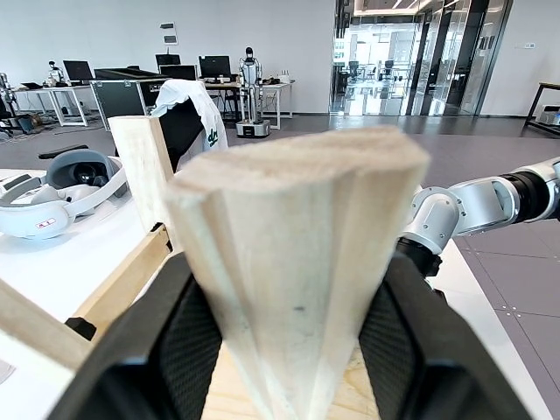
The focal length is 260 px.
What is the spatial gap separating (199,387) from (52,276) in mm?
481

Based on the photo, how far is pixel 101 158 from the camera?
0.622 m

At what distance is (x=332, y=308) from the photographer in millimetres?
68

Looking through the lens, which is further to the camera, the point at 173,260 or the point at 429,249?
the point at 429,249

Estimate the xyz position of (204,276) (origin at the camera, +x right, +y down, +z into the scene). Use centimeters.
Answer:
(-2.0, 1.2, 6.5)

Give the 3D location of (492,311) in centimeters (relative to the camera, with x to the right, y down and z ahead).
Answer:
(26.3, 10.4, 33.8)

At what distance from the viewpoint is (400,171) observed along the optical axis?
2.00 inches

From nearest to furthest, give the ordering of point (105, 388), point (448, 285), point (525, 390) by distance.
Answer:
point (105, 388)
point (525, 390)
point (448, 285)

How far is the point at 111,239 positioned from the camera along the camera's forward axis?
1.632 ft

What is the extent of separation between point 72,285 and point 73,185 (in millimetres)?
393

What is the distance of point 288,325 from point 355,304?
1.9 centimetres

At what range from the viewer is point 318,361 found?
8.2 cm

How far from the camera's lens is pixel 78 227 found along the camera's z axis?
0.540m

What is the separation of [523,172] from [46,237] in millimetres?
748

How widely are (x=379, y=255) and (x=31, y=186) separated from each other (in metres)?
0.802

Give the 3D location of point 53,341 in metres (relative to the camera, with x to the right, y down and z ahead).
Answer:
(-0.130, 0.063, 0.148)

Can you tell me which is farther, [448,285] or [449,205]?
[448,285]

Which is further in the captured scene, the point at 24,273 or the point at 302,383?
the point at 24,273

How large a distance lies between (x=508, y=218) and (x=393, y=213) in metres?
0.322

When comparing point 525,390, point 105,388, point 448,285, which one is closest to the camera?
point 105,388

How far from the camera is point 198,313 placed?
6.6 cm

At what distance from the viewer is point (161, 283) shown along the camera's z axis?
6.6 cm

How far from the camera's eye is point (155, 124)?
22.0 centimetres
